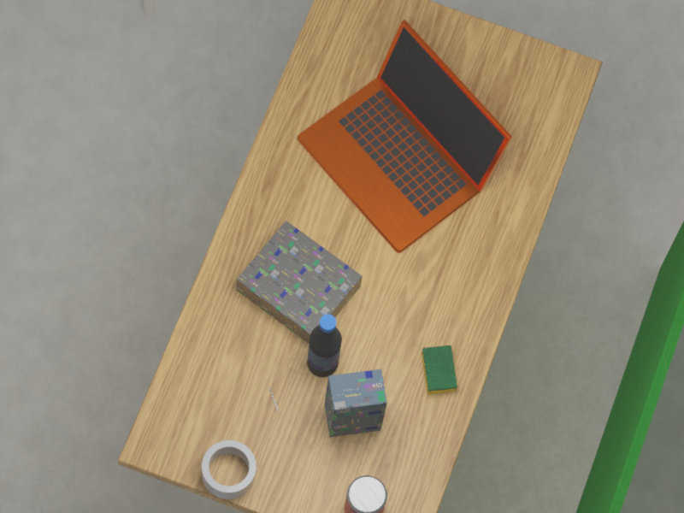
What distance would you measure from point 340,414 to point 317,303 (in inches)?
10.32

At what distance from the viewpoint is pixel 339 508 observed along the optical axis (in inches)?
170.52

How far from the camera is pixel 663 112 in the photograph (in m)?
5.679

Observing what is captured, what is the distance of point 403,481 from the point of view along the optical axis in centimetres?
435.6

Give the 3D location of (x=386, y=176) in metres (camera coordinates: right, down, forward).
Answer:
(0.089, -0.158, 4.568)

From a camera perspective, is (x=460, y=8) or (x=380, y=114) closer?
(x=380, y=114)

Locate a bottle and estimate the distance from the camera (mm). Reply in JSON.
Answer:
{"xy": [324, 347], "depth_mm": 4280}

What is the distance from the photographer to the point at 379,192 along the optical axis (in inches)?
179.32

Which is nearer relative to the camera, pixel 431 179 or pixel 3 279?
pixel 431 179

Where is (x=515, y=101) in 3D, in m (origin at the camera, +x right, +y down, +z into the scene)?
(0.350, -0.312, 4.655)

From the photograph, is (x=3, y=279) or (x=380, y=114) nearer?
(x=380, y=114)

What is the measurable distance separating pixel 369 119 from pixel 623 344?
3.756ft

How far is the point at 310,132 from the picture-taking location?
15.074 ft

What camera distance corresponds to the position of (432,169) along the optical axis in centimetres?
457.7

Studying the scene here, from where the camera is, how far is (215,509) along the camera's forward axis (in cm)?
526.0

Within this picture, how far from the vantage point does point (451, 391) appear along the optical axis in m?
4.416

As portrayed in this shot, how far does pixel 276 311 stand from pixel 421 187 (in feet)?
1.304

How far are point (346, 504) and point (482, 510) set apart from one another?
3.565 feet
